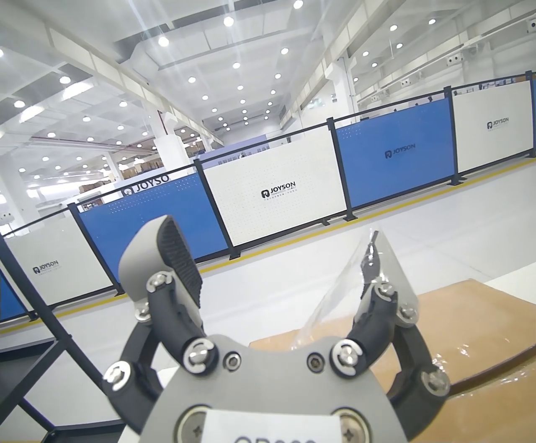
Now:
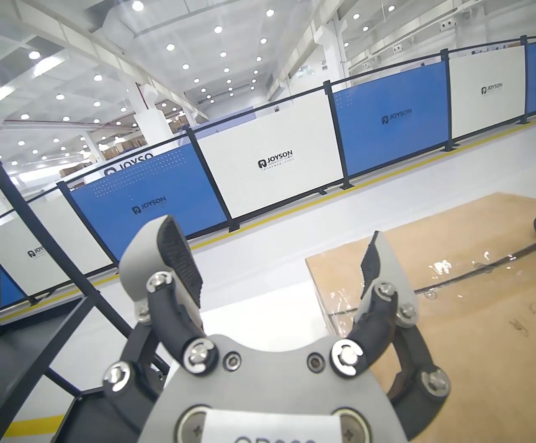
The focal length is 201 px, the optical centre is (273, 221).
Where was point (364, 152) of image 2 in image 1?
[368, 185]
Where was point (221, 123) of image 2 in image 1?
[227, 155]
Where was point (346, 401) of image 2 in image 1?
on the gripper
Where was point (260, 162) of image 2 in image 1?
[263, 192]
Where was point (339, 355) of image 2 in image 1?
on the gripper
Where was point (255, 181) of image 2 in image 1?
[257, 210]
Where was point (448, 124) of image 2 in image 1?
[453, 158]
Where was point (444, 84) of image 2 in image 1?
[450, 120]
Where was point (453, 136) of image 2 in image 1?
[459, 170]
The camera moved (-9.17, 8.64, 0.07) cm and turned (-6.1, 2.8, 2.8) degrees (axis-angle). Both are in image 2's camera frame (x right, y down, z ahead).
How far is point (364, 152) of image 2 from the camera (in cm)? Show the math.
Same point in image 1: (368, 185)
Lens distortion: small
With the camera's turn undone = (368, 185) rotated by (6.1, -2.8, -2.8) degrees = (356, 159)
Disparity in x = 356 - 364 = -8 px, too small to triangulate
Depth by eye ~ 232.0 cm
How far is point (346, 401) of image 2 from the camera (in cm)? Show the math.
Same point in image 1: it moves with the camera, so can't triangulate
Depth by eye ~ 5.0 cm
